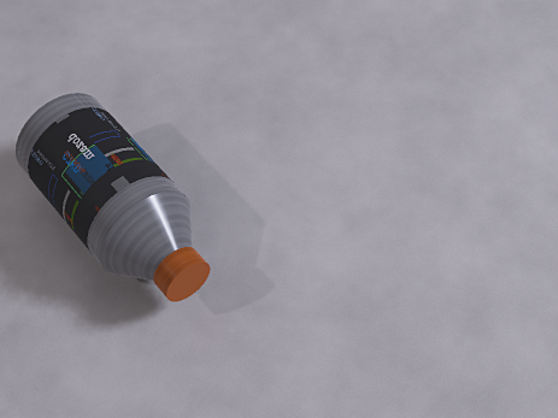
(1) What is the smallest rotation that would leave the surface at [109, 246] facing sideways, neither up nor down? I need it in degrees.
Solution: ~27°.
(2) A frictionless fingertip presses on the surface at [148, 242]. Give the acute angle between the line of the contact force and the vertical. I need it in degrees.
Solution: ~39°.
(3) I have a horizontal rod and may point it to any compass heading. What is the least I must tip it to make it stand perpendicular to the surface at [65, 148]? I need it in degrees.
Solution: ~71°.
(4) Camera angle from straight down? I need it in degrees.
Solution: ~34°.
